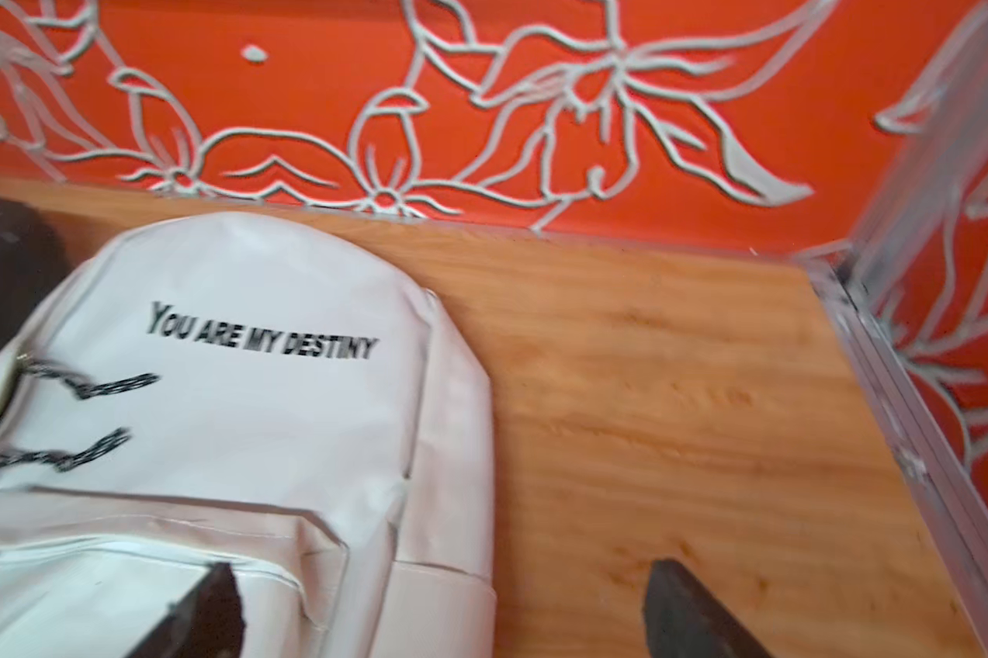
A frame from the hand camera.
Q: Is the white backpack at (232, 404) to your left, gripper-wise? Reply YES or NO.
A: YES
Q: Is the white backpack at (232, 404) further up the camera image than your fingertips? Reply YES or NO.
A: YES.
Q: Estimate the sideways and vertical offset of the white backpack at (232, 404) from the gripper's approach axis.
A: Go 141 mm to the left and 122 mm down.
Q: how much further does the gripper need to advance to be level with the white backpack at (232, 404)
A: About 209 mm, forward only.
